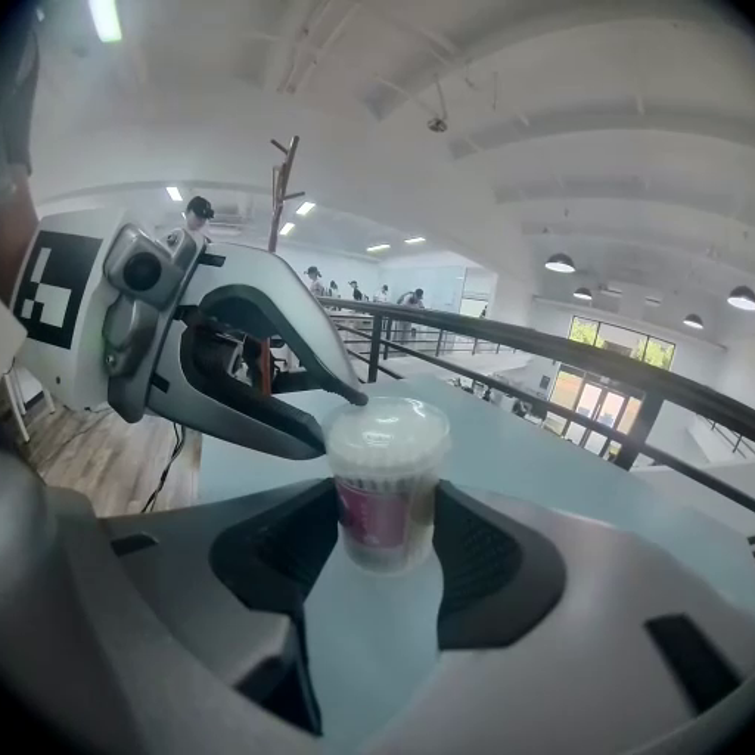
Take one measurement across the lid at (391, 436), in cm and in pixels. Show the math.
Actual size ≈ 5.2 cm
Edge pixels: (326, 436), (447, 436)
Size in the image = 447 − 326 = 121 px
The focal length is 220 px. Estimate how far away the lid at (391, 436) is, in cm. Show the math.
Depth = focal length × actual size ÷ size in the image = 220 × 5.2 ÷ 121 = 9.5 cm
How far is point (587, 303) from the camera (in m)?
4.687
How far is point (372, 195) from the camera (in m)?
2.861
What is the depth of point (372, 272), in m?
5.793
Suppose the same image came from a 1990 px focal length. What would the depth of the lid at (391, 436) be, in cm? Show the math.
Depth = focal length × actual size ÷ size in the image = 1990 × 5.2 ÷ 121 = 85.5 cm
